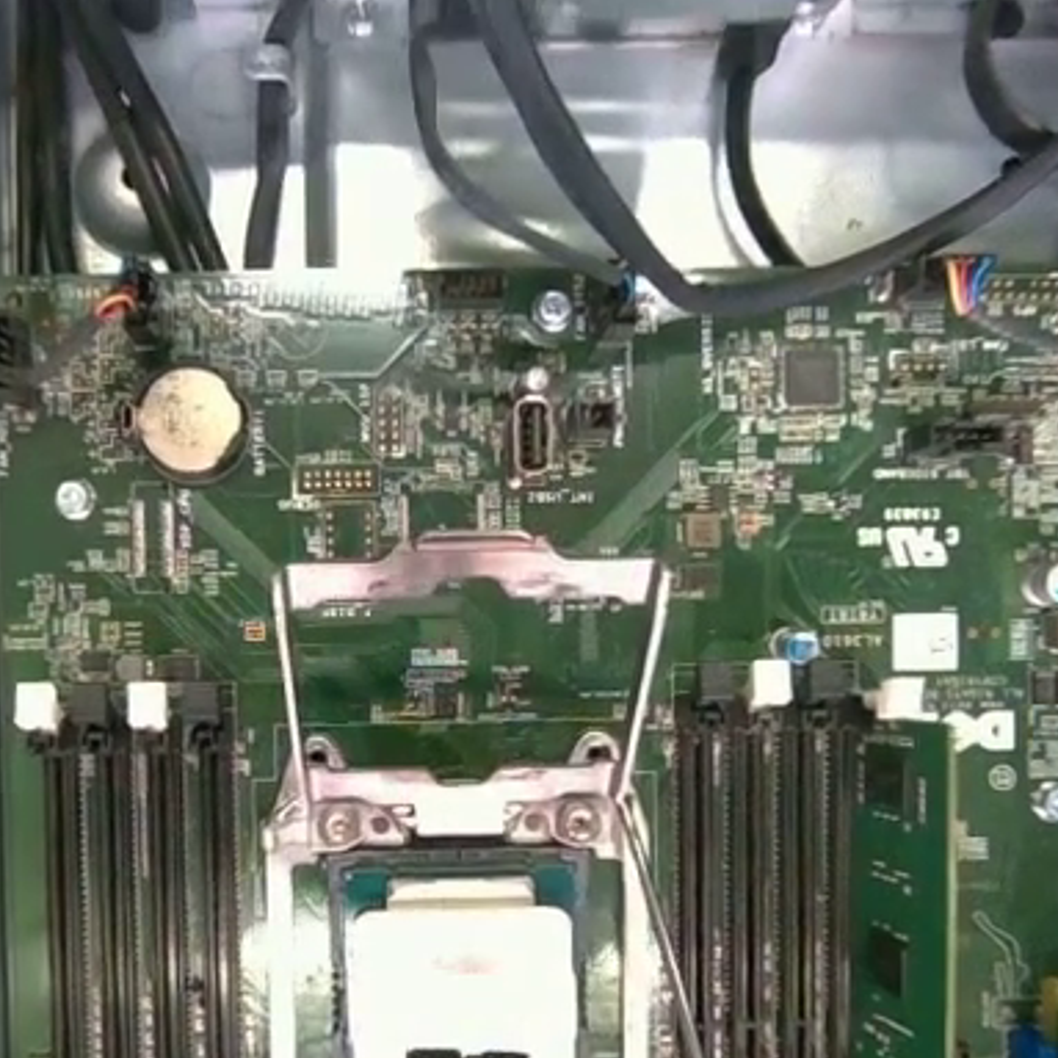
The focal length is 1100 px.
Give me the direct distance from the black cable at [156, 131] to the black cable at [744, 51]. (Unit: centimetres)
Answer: 12.2
